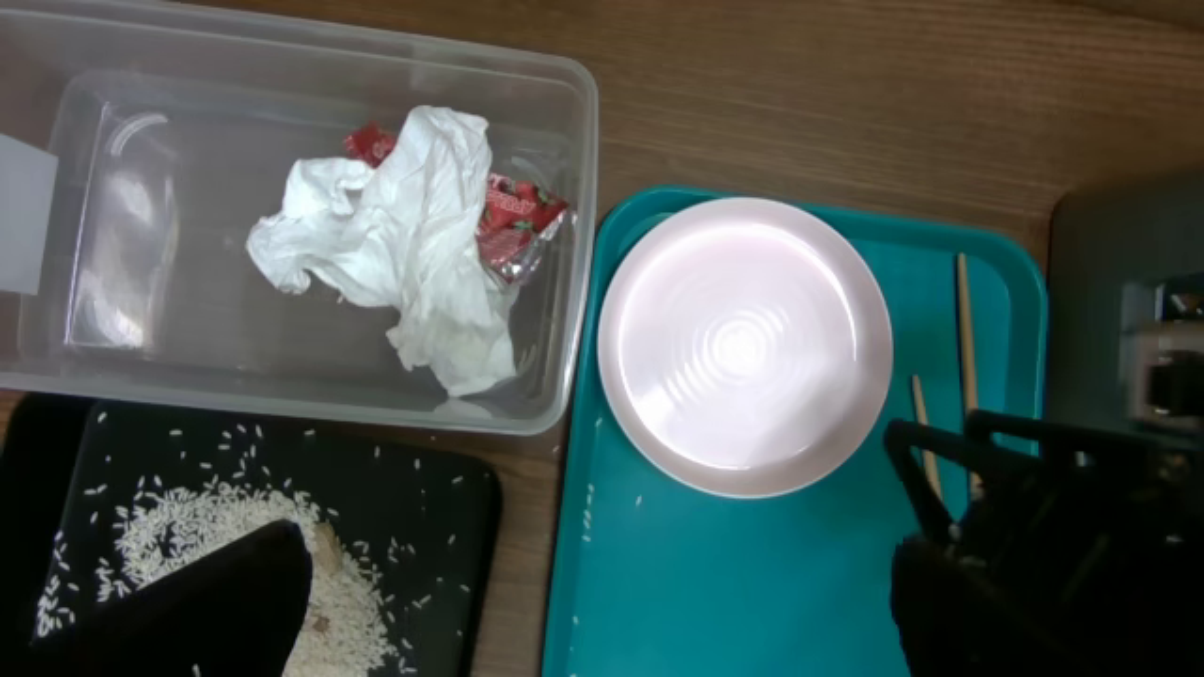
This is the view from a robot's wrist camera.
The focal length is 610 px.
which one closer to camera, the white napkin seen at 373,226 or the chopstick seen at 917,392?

white napkin

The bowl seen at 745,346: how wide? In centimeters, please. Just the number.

18.6

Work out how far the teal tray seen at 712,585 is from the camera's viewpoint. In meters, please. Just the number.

0.387

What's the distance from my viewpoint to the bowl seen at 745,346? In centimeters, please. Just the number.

39.6

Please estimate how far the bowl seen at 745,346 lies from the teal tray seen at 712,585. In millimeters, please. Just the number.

154

